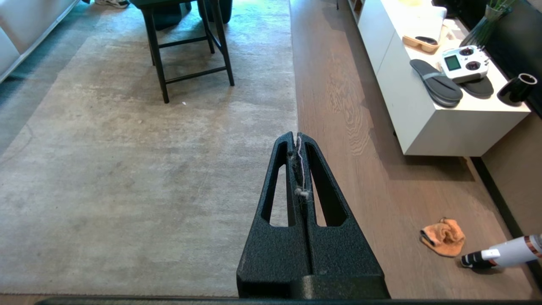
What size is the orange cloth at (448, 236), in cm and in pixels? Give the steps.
Actual size ≈ 14.4 cm
Endpoints: (430, 247), (461, 229)
Size in the image = sqrt((461 - 430)^2 + (247 - 229)^2) = 36 px
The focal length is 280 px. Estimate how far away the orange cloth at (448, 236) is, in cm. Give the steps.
Distance = focal length * actual size / size in the image = 280 * 14.4 / 36 = 112.0 cm
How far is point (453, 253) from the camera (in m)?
1.11
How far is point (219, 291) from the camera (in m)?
1.01
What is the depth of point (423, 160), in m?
1.41
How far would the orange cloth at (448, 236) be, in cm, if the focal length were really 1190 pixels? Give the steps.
Distance = focal length * actual size / size in the image = 1190 * 14.4 / 36 = 476.0 cm
